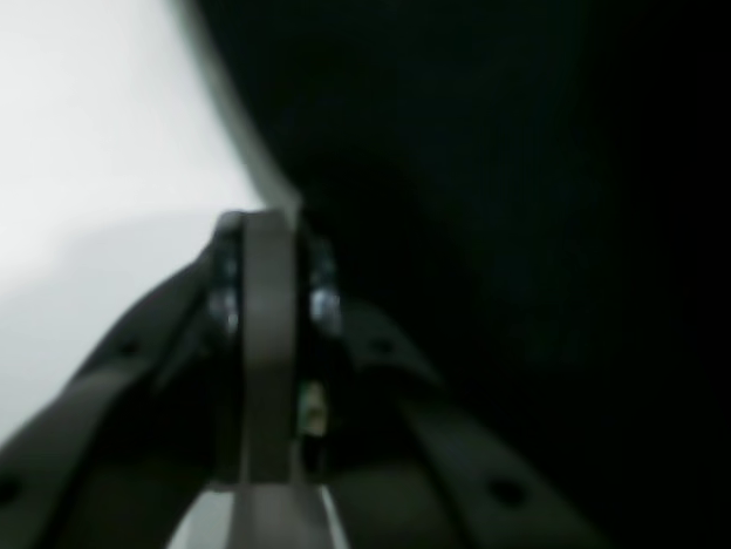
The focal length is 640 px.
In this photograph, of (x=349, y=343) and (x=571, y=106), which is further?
(x=571, y=106)

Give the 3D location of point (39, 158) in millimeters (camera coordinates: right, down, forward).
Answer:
(-63, -22, 115)

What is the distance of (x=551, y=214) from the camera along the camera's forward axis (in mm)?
148

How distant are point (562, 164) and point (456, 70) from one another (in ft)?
0.102

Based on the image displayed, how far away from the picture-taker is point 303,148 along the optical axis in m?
0.136

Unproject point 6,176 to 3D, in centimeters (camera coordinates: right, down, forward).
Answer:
(-6.9, -1.9, 11.3)

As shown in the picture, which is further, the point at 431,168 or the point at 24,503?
the point at 431,168

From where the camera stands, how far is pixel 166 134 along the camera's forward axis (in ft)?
0.403

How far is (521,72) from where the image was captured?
14.6cm

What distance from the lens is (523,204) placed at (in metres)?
0.146

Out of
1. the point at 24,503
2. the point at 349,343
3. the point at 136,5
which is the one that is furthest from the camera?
the point at 136,5

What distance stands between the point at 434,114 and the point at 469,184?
1.7 cm

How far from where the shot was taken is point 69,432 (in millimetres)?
66

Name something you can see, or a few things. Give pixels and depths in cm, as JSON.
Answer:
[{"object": "dark cloth", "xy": [610, 180], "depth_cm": 15.0}]

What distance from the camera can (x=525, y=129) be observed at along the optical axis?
14.6 cm

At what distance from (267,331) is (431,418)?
0.100ft

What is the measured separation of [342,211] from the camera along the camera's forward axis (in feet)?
0.456

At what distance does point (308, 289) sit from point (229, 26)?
6.9cm
